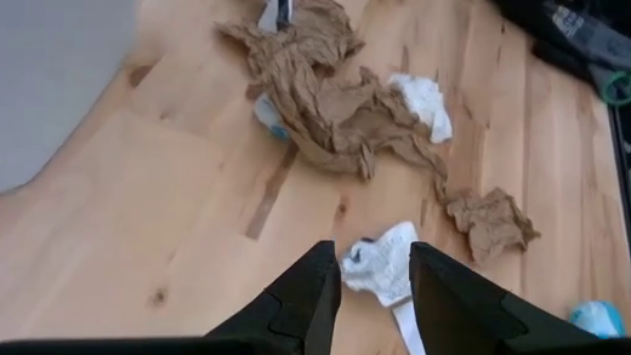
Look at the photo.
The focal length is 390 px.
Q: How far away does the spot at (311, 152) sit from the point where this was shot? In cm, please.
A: 30.5 cm.
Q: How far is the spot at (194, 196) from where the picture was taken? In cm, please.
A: 28.0 cm.
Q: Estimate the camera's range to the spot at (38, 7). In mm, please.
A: 199 mm.
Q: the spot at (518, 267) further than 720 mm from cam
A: No.
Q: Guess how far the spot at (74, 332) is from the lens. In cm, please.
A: 22.0 cm.
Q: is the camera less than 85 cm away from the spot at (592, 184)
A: Yes.
